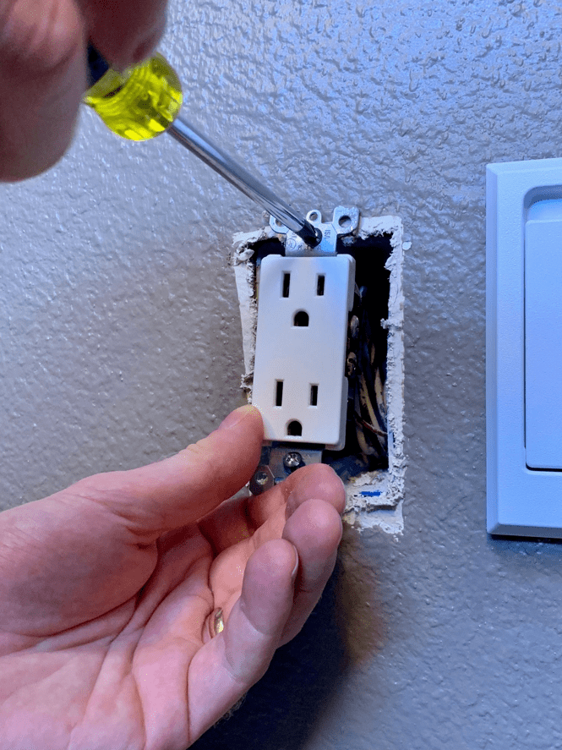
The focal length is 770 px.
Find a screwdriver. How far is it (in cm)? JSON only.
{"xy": [158, 114], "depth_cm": 27.8}
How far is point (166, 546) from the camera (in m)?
0.37
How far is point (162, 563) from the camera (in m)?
0.37
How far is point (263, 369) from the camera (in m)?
0.37
